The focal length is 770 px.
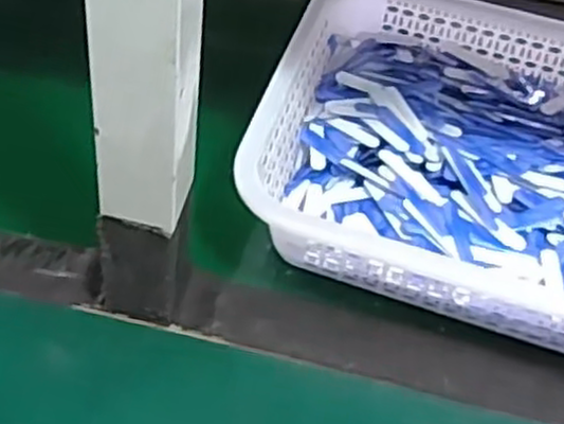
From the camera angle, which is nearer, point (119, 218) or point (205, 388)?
point (119, 218)

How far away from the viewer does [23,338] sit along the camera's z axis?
467 mm

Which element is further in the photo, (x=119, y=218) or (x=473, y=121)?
(x=473, y=121)

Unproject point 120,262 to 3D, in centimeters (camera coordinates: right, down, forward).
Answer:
(-9.0, 2.7, 43.4)

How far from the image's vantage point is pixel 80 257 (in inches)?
19.68

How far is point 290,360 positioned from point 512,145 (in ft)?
0.71

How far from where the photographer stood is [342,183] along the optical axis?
534 mm

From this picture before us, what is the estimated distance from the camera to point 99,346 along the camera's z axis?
469 millimetres

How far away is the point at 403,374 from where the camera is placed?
0.47 m

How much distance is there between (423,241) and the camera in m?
0.50

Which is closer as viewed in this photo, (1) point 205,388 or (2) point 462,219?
(1) point 205,388

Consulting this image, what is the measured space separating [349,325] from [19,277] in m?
0.21

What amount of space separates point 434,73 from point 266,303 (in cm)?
21.9

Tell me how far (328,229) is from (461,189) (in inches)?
3.94

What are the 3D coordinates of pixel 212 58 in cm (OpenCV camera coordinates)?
(-6.0, -13.1, 64.6)

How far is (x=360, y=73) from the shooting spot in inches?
22.86

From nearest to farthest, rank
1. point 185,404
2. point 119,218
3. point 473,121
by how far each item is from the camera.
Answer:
point 119,218 → point 185,404 → point 473,121

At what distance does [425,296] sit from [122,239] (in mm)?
188

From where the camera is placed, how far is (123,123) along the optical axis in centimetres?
35.3

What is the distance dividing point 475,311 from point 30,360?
263mm

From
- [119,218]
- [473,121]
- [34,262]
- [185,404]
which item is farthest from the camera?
[473,121]

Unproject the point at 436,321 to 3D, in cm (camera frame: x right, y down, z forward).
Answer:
(9.6, 6.6, 50.2)

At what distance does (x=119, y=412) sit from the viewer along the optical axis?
445mm
